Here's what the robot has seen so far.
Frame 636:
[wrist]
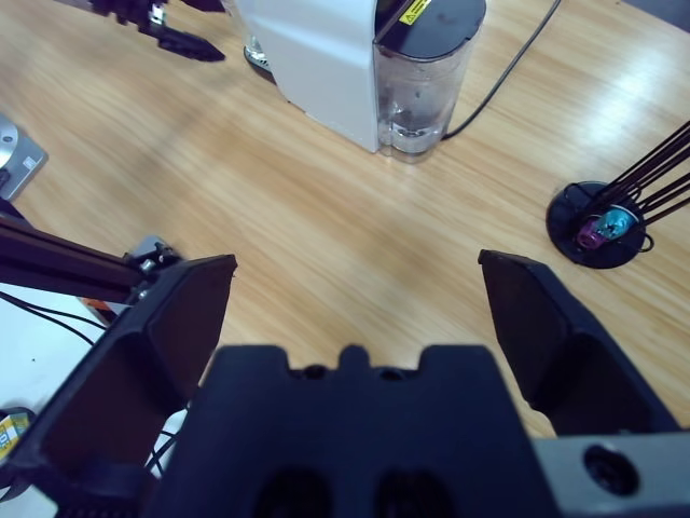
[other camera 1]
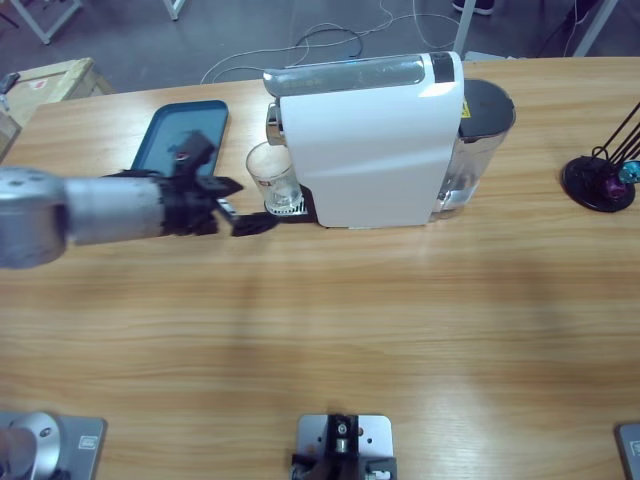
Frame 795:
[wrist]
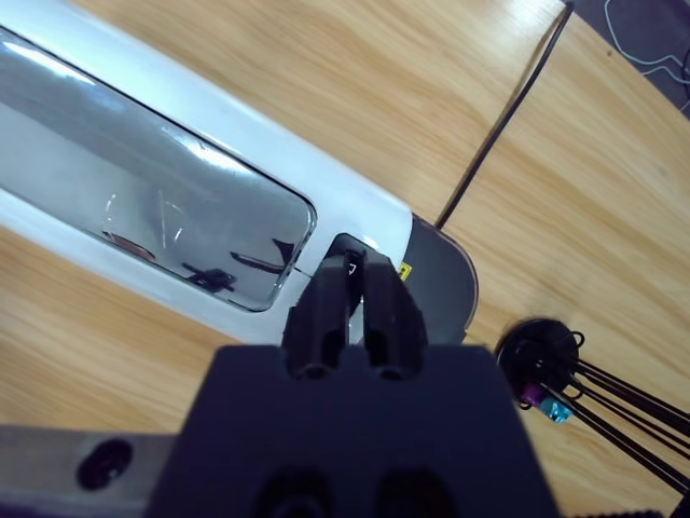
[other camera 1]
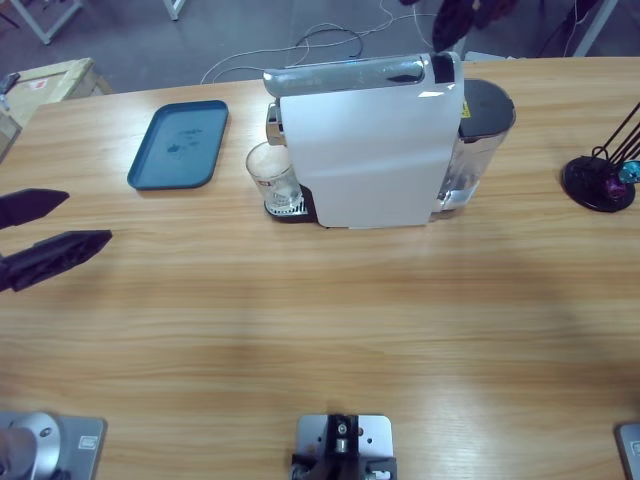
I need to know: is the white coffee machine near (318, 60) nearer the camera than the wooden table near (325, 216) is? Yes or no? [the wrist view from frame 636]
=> Yes
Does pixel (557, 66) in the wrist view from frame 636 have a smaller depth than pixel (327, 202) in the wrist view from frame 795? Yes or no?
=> No
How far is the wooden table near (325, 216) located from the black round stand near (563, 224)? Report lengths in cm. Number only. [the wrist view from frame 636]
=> 29.5
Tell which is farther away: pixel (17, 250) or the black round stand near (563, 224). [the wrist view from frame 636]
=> black round stand near (563, 224)
